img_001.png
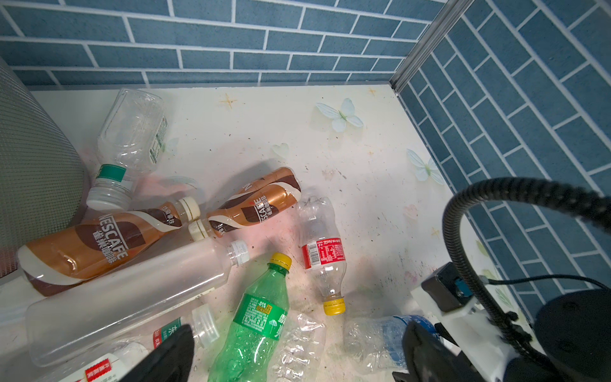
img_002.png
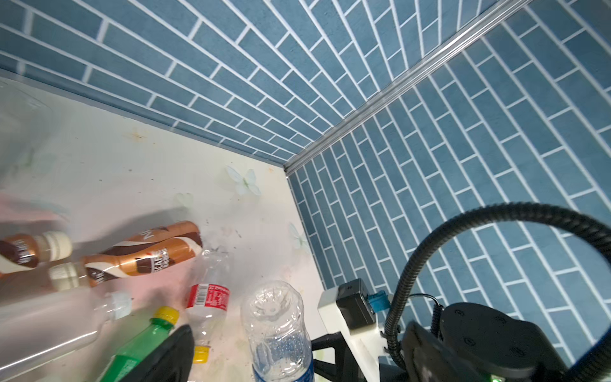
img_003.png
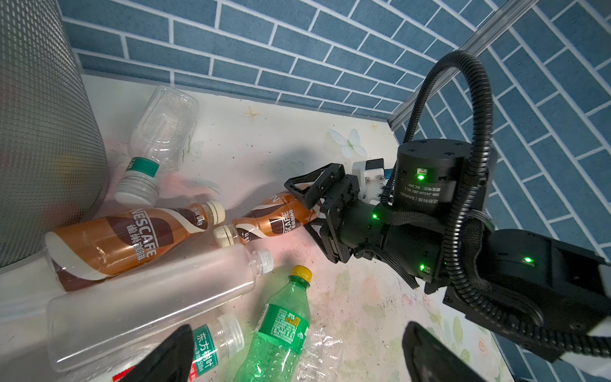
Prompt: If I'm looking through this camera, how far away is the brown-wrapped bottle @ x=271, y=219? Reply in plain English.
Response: As far as I can tell, the brown-wrapped bottle @ x=271, y=219 is 303 mm from the camera.

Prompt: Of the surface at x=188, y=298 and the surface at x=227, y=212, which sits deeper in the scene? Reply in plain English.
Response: Given the surface at x=188, y=298 and the surface at x=227, y=212, the farther one from the lens is the surface at x=227, y=212.

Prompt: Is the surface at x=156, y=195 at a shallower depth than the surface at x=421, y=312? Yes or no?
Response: Yes.

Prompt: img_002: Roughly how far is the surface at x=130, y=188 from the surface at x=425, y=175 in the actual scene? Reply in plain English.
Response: The distance separating the surface at x=130, y=188 and the surface at x=425, y=175 is roughly 676 mm.

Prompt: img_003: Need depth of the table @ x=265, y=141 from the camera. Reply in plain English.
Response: From where the picture was taken, the table @ x=265, y=141 is about 420 mm away.

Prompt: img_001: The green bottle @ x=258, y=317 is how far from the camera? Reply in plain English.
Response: The range from the camera to the green bottle @ x=258, y=317 is 243 mm.

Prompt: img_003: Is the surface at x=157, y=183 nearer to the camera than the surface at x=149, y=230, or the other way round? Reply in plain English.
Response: Between the surface at x=149, y=230 and the surface at x=157, y=183, the one more in the foreground is the surface at x=149, y=230.

